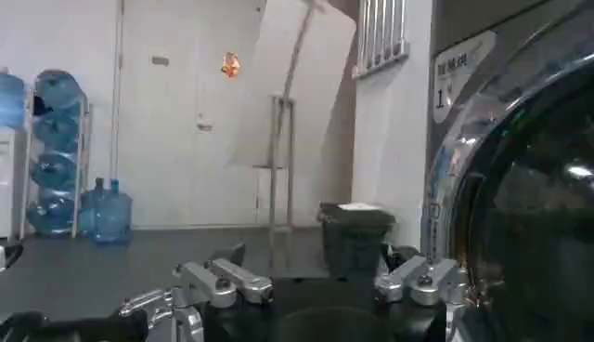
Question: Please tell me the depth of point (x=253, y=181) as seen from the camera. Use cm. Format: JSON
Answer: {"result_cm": 357.6}

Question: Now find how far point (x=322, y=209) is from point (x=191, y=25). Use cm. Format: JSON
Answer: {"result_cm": 265.5}

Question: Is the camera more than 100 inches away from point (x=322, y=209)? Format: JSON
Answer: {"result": false}

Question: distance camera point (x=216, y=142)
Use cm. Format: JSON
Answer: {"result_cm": 345.7}

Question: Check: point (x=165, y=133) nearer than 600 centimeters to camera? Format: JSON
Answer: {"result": true}

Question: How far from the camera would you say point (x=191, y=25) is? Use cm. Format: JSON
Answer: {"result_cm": 334.1}

